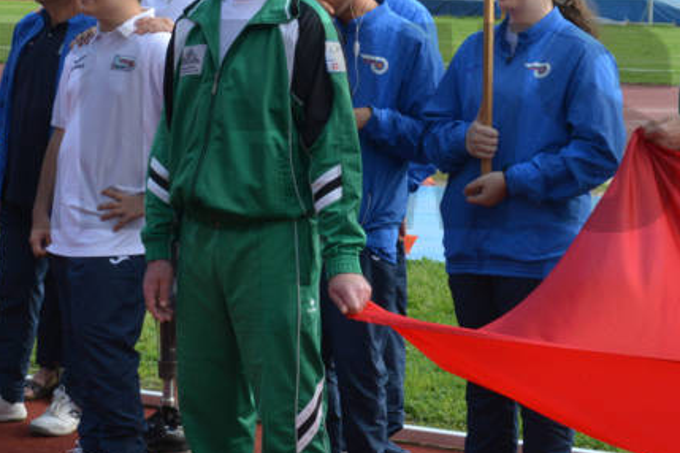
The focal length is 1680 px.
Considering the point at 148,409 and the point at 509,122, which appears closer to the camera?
the point at 509,122

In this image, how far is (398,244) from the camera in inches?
268

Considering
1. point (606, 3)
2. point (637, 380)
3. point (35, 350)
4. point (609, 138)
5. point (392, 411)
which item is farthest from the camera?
point (606, 3)

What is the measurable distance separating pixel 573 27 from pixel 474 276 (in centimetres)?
97

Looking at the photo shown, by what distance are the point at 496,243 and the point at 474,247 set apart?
98 millimetres

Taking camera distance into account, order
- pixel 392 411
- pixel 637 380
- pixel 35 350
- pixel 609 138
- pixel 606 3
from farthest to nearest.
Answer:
pixel 606 3, pixel 35 350, pixel 392 411, pixel 609 138, pixel 637 380

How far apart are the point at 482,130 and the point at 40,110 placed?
98.2 inches

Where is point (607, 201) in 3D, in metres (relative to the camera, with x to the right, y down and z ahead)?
(0.90, -0.09, 5.76)

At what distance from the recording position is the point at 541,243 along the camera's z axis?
19.9 feet

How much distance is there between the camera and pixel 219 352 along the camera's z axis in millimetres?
5418

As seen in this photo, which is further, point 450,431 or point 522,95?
point 450,431

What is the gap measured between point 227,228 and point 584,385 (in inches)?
46.5

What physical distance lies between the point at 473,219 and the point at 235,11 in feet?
4.45

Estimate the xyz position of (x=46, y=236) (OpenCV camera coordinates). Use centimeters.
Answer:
(-130, 5, 741)

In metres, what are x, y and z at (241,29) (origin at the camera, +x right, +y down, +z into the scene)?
(-0.31, -0.62, 5.26)

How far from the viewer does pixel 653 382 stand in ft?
16.6

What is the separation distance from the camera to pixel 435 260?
12282 millimetres

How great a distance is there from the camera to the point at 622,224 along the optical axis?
18.8 ft

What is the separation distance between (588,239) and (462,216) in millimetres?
614

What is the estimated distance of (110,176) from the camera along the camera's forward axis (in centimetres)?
680

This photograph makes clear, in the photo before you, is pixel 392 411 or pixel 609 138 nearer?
pixel 609 138

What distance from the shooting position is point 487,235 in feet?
20.2

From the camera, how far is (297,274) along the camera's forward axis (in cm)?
525
